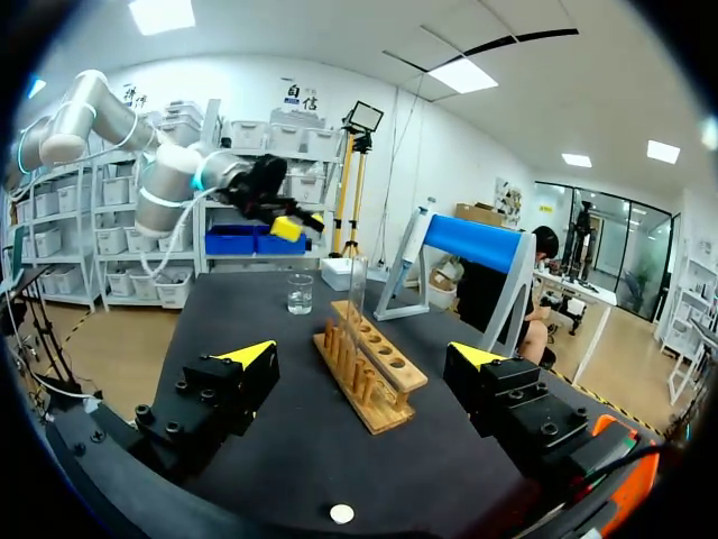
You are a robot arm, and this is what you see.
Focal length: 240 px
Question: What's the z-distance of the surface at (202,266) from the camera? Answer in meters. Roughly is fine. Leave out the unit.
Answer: 1.6

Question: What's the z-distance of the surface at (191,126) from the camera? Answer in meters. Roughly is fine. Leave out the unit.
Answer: 1.3

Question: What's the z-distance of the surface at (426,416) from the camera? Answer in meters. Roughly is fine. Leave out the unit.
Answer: 0.3

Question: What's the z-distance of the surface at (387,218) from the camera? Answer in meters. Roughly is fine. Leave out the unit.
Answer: 2.9

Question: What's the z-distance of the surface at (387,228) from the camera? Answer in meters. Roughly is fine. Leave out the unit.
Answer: 3.0

